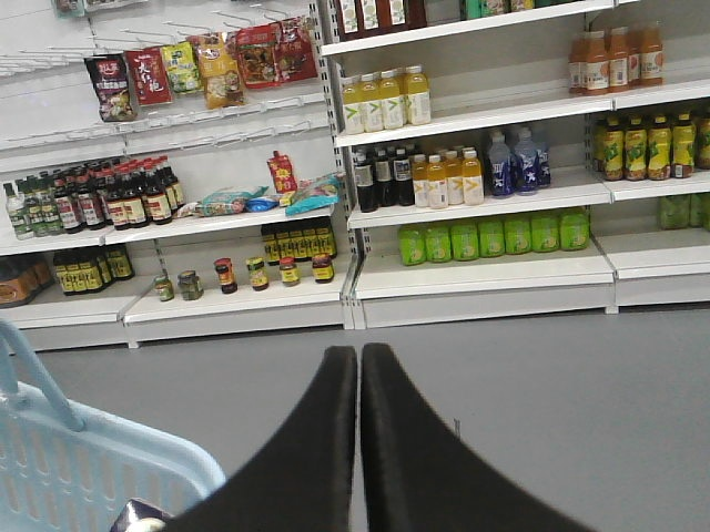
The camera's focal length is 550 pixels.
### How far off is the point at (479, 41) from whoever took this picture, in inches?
78.3in

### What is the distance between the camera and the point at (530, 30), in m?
1.952m

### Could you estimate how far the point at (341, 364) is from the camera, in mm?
106mm

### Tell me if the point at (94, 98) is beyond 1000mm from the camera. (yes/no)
yes

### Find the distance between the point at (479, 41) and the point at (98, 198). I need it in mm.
1587mm

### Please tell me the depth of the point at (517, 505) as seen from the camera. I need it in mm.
63mm

